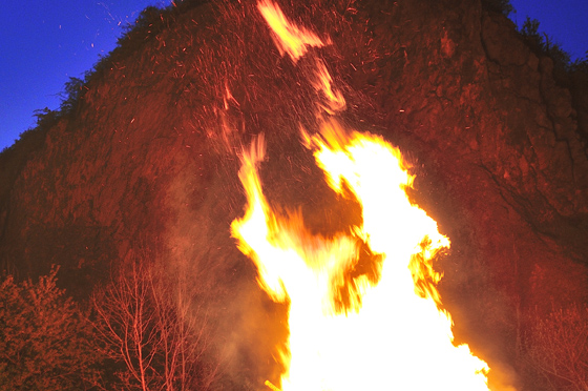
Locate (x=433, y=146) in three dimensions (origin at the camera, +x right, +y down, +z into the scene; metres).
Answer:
(5.46, -1.91, 30.88)

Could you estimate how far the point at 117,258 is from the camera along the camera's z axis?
31.1 m

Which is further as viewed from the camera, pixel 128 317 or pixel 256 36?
pixel 256 36

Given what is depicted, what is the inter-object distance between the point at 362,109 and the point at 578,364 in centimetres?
1331

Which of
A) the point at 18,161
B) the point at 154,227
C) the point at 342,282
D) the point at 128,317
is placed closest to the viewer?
the point at 342,282

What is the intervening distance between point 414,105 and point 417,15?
3.59 m

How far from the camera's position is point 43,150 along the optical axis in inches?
1378

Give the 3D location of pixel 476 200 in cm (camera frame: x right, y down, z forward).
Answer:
(699, 21, 3020)

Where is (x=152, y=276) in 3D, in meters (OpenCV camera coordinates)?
(-5.16, 2.97, 27.17)

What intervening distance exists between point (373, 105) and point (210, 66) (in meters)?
7.70

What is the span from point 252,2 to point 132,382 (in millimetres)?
17446

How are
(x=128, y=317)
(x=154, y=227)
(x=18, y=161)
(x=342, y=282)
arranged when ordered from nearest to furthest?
1. (x=342, y=282)
2. (x=128, y=317)
3. (x=154, y=227)
4. (x=18, y=161)

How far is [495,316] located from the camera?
28.8 m

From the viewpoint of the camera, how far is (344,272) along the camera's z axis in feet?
42.5

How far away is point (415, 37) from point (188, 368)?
15.8 meters

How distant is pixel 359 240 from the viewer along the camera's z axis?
13.4m

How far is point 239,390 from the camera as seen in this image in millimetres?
27309

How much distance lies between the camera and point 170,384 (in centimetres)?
2533

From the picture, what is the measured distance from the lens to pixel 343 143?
1406 centimetres

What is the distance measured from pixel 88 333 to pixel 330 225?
33.1 ft

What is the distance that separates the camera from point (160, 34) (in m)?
34.7

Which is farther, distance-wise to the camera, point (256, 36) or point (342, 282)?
point (256, 36)

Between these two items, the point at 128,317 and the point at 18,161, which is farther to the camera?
the point at 18,161
